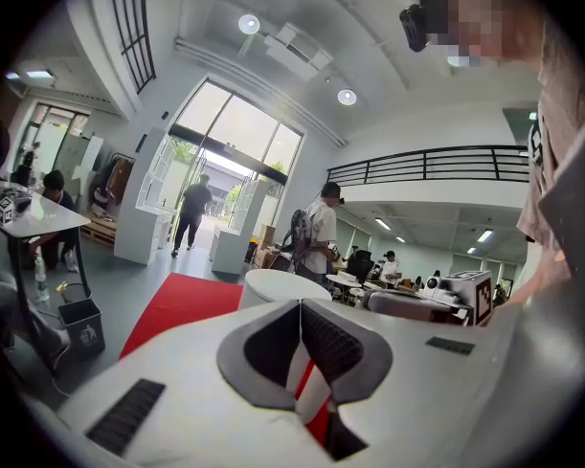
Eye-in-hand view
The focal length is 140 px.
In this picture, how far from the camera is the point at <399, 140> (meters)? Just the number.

2.47

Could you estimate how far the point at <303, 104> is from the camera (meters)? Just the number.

3.08

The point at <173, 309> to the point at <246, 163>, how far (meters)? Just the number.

3.51

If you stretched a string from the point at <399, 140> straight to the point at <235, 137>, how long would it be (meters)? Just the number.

3.85

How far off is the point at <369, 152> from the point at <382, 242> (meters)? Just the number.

4.10

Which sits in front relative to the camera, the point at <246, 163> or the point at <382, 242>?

point at <246, 163>

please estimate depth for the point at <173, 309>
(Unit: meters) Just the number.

0.29

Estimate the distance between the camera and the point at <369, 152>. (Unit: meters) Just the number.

3.14

